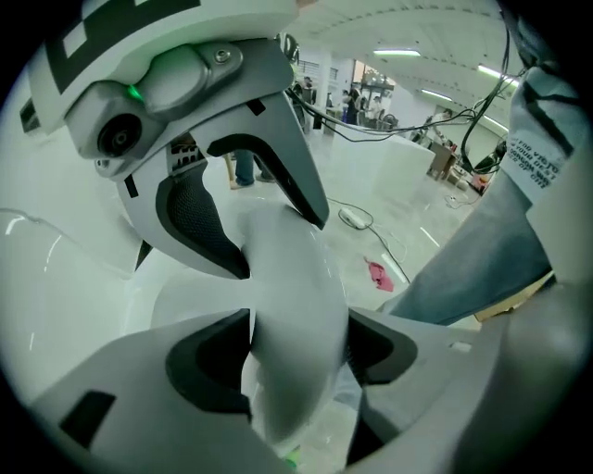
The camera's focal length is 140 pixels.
Is it point (414,194) or point (312,221) that's farther from the camera?
[A] point (312,221)
[B] point (414,194)
[B]
which one closer to camera, point (358,149) or point (346,227)?
[A] point (346,227)
[B] point (358,149)
[A]
Which one is closer to the lens, point (319,208) or point (371,155), in this image?
[A] point (371,155)
[B] point (319,208)
[B]
Looking at this photo, what's the depth of point (393,222)?
[A] 104.6 centimetres
[B] 193.8 centimetres
[A]
